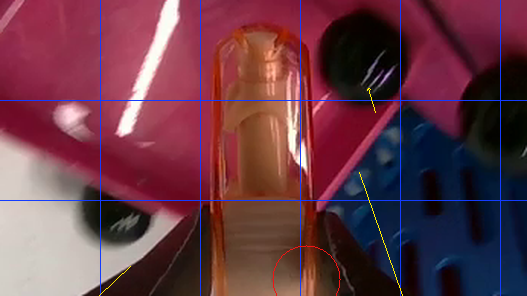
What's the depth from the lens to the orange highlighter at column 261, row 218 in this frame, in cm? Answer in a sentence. The orange highlighter at column 261, row 218 is at a depth of 13.8 centimetres.
